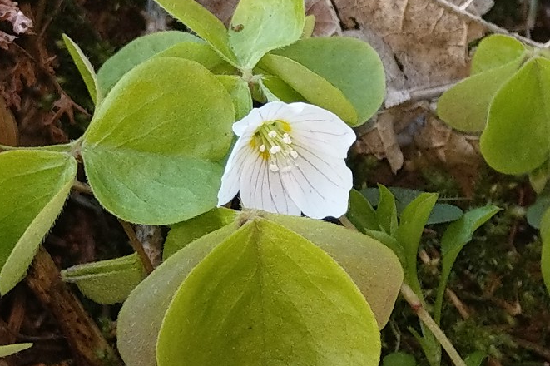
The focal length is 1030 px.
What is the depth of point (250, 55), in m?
0.137
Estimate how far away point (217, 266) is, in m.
0.122
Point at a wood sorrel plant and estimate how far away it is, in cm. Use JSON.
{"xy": [176, 181], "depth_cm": 12.9}
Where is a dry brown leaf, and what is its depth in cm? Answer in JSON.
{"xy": [399, 24], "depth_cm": 16.1}
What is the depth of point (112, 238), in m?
0.155
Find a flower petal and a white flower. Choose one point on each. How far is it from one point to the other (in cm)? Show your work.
Flower petal: pixel (319, 185), depth ≈ 13.6 cm
White flower: pixel (289, 161), depth ≈ 14.0 cm
Gap in the image plane ≈ 0.5 cm
Depth gap = 14.0 - 13.6 = 0.4 cm
Total distance = √(gap in the image plane² + depth gap²) = √(0.5² + 0.4²) = 0.6 cm
